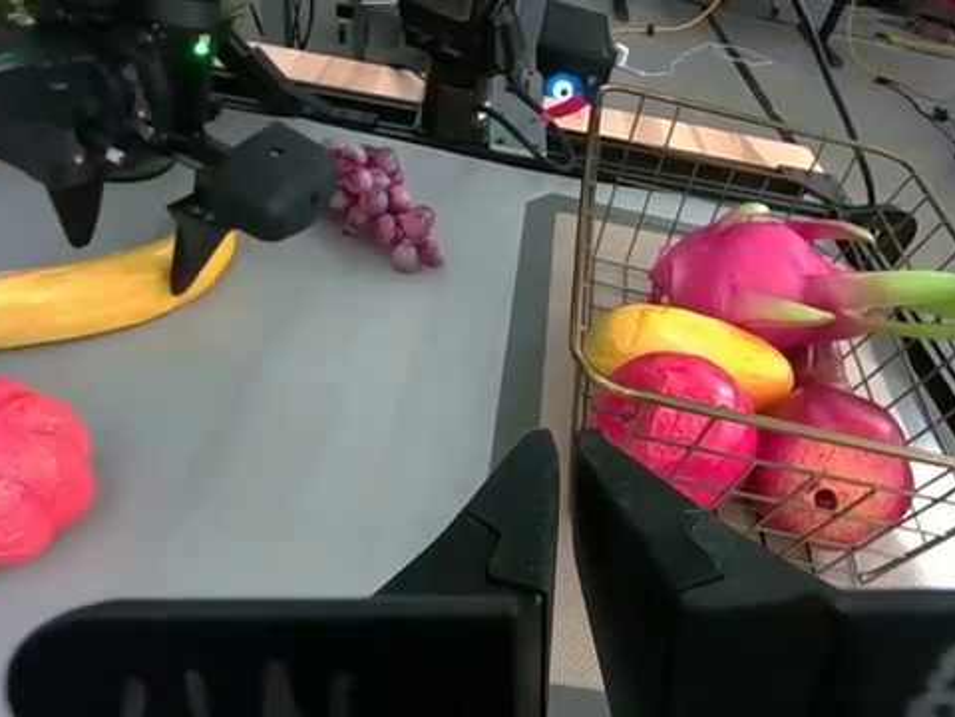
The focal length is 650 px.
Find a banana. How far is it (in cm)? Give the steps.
Pixel: (28, 307)
Edges: (55, 268), (69, 338)
Size in the image = √((69 - 55)² + (338 - 268)²) = 71 px
True size ≈ 3.7 cm
Distance from the camera = focal length · true size / size in the image = 650 · 3.7 / 71 = 33.9 cm
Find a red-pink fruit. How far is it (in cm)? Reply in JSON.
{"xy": [673, 375], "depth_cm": 30.8}
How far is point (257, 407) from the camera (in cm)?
34.4
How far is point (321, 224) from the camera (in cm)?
46.6
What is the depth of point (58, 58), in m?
0.259
